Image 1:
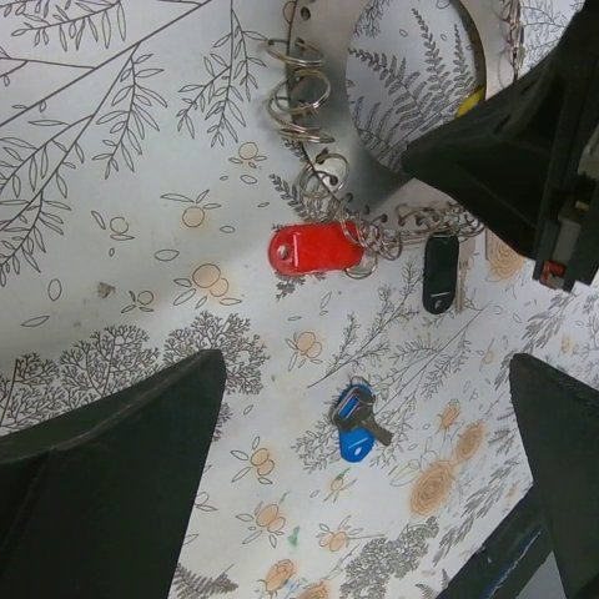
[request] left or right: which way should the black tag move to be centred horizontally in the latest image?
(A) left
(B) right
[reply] (A)
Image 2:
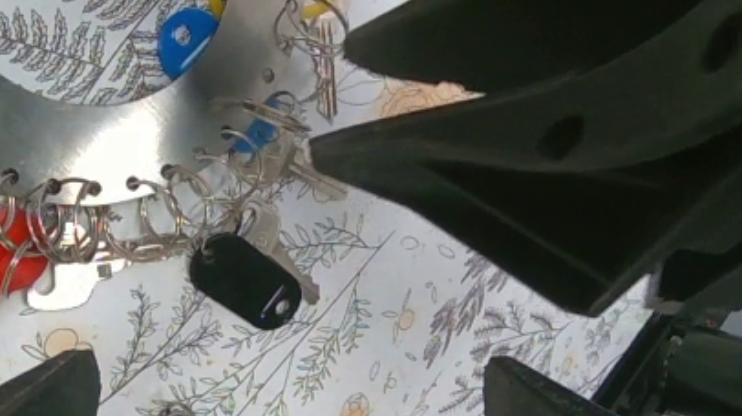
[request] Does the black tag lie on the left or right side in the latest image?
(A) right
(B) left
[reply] (B)
